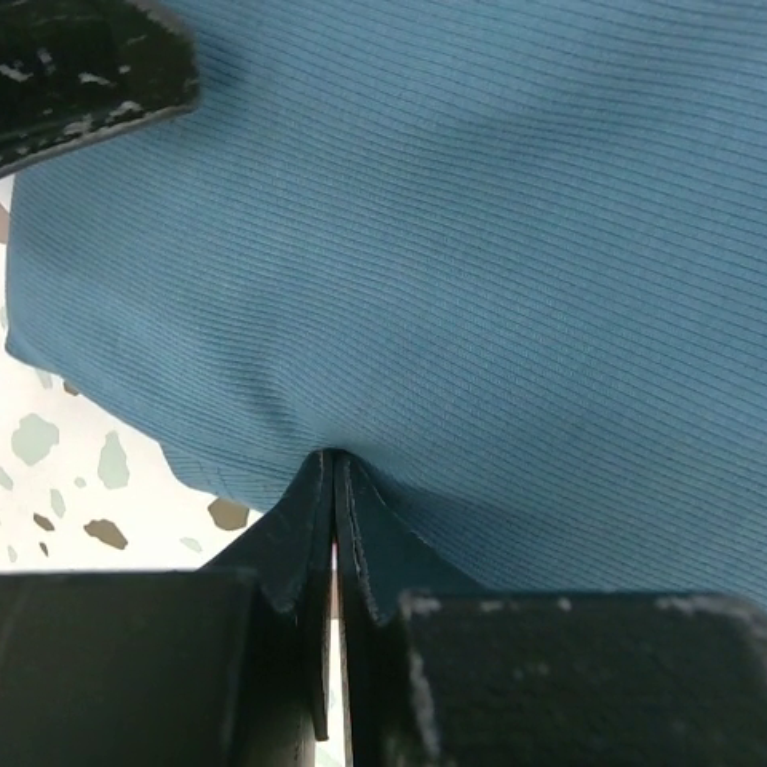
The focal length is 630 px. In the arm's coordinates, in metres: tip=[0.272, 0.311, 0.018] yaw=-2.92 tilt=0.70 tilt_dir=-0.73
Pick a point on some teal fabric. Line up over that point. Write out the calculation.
Teal fabric: pixel (499, 248)
Going straight down, the gripper lands at: (334, 468)
Offset right in the picture ~ 0.037 m
Offset up in the picture ~ 0.053 m
Picture right, in the arm's axes = (cos(yaw), sin(yaw)) = (cos(-2.92), sin(-2.92)) = (-0.976, -0.220)
Picture up, in the arm's axes = (-sin(yaw), cos(yaw)) = (0.220, -0.976)
Move = offset right * picture right + offset up * picture up = 0.037 * (-0.976, -0.220) + 0.053 * (0.220, -0.976) = (-0.024, -0.060) m
New position = tip + move = (0.272, 0.311) + (-0.024, -0.060) = (0.248, 0.251) m
Length of the move = sqrt((-0.024)**2 + (-0.060)**2) = 0.065 m
Lined up before the move (within 0.02 m)? 0.065 >= 0.02, so no
